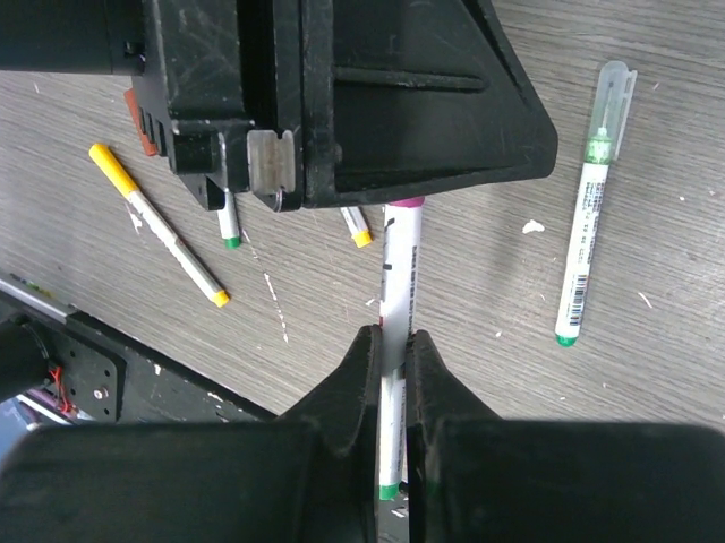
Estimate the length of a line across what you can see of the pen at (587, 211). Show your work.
True span ≈ 13.3 cm
Edges: (558, 342), (621, 62)
Apparent span = √((621 − 558)² + (342 − 62)²) = 287 px
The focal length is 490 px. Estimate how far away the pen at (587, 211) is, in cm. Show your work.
Distance from the camera = focal length × true span ÷ apparent span = 490 × 13.3 ÷ 287 = 22.7 cm
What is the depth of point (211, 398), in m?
0.376
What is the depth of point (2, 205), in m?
0.408
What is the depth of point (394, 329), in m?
0.134
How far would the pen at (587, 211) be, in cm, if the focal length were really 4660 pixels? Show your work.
Distance from the camera = focal length × true span ÷ apparent span = 4660 × 13.3 ÷ 287 = 216.0 cm
